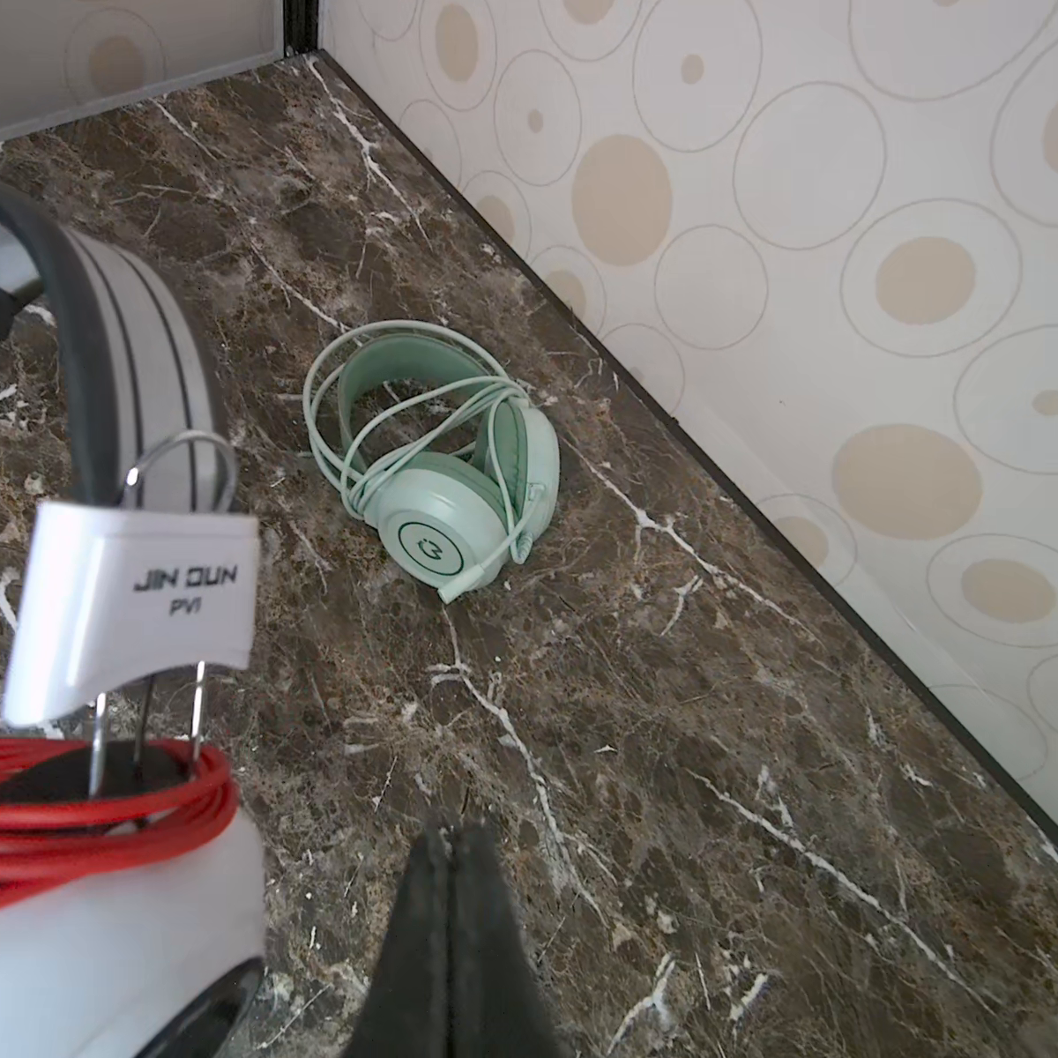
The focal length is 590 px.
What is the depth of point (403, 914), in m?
0.073
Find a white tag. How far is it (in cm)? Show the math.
Location: (137, 582)
Opposite edges: (19, 612), (252, 629)
Size in the image = √((252 − 19)² + (629 − 612)²) = 234 px
True size ≈ 4.3 cm
Distance = focal length × true size / size in the image = 590 × 4.3 / 234 = 10.8 cm
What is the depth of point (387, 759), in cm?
40.5
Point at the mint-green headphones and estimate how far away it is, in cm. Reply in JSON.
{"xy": [455, 509], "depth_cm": 38.1}
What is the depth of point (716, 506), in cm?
56.1
